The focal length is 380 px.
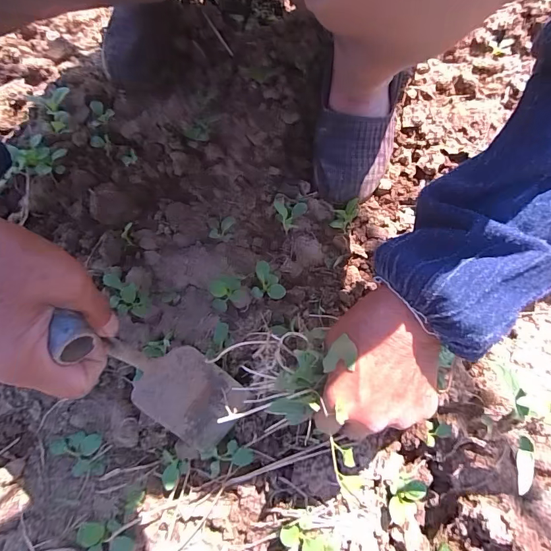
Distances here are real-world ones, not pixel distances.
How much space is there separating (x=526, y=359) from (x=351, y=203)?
241 millimetres

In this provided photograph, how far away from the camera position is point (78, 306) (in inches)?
9.19

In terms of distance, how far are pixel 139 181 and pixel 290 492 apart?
385 mm

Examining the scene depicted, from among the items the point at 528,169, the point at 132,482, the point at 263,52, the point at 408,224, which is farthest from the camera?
the point at 263,52

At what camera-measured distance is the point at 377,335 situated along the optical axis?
0.811ft

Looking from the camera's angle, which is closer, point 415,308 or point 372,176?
point 415,308

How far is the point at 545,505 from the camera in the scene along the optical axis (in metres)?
0.345

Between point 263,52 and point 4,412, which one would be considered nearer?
point 4,412

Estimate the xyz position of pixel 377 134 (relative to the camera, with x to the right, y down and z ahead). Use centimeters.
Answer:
(12.2, -16.9, 44.0)

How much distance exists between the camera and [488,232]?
21.0 cm

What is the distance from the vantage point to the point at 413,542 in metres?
0.382

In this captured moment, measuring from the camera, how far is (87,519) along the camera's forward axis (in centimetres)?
39.2

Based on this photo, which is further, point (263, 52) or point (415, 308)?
point (263, 52)

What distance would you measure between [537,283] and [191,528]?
1.237ft

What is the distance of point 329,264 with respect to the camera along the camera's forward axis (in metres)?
0.432

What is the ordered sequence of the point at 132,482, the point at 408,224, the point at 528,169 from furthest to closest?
1. the point at 408,224
2. the point at 132,482
3. the point at 528,169

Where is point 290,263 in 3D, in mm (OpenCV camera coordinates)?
(18, -15, 439)

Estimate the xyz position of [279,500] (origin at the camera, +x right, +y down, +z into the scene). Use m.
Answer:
(0.005, 0.208, 0.378)

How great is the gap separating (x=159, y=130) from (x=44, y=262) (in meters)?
0.327

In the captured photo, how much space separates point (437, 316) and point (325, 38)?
427mm

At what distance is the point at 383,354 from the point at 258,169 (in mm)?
300

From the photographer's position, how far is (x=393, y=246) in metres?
0.240

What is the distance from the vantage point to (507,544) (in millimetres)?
341
